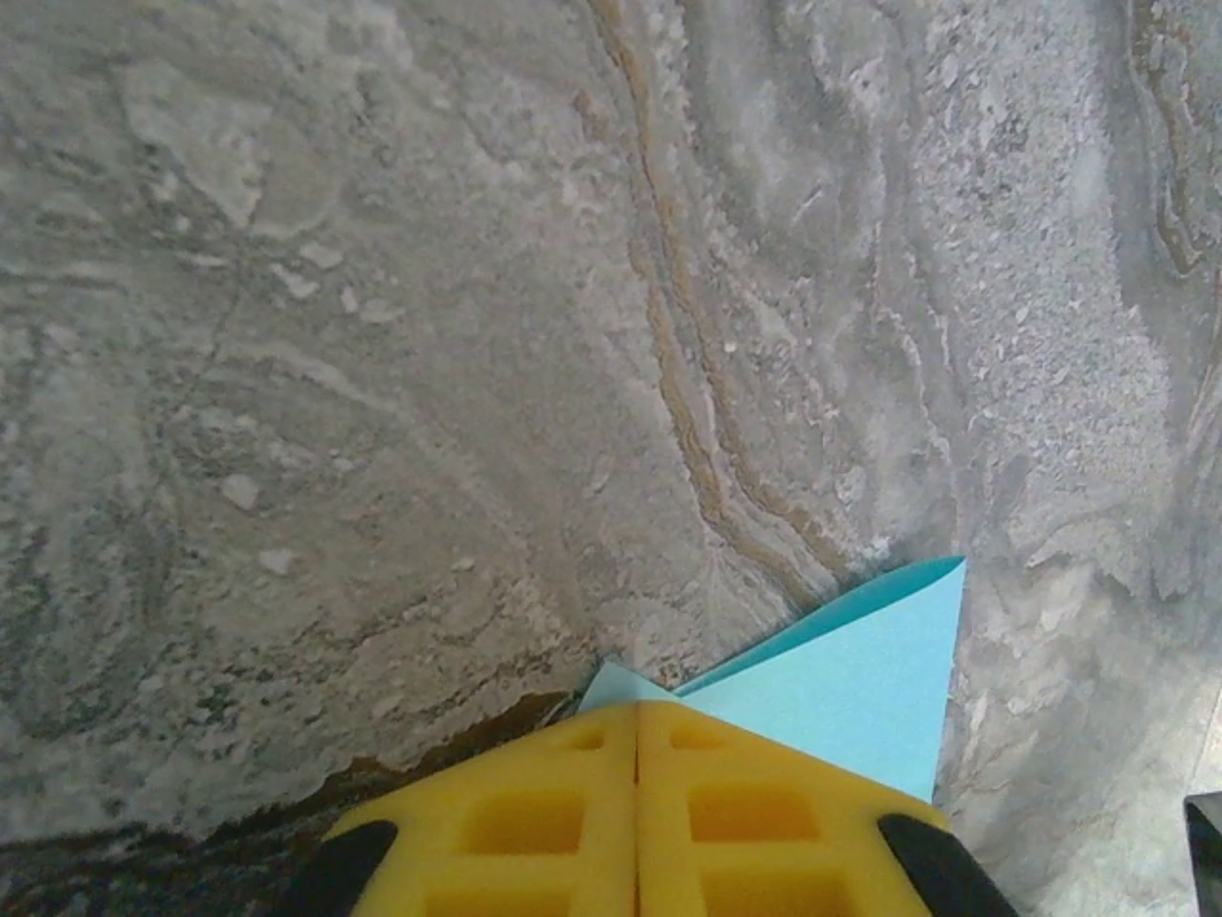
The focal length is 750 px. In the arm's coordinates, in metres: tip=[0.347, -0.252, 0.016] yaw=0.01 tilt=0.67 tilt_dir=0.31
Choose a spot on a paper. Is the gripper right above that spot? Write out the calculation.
Paper: pixel (846, 686)
Where the gripper would land: (625, 737)
Error right in the picture: about 0.043 m
Error up in the picture: about -0.008 m (measured in the arm's xy plane; from this camera angle, the point appears above the landing spot)
Picture right, in the arm's axes = (cos(yaw), sin(yaw)) = (cos(0.01), sin(0.01)) = (1.000, 0.010)
Picture up, in the arm's axes = (-sin(yaw), cos(yaw)) = (-0.010, 1.000)
Move = error right * picture right + error up * picture up = 0.043 * (1.000, 0.010) + (-0.008) * (-0.010, 1.000) = (0.043, -0.008) m
Goal = tip + move = (0.347, -0.252) + (0.043, -0.008) = (0.390, -0.260) m
Length of the move = sqrt(0.043^2 + (-0.008)^2) = 0.044 m
Lined up (within 0.02 m)? 0.044 >= 0.02, so no
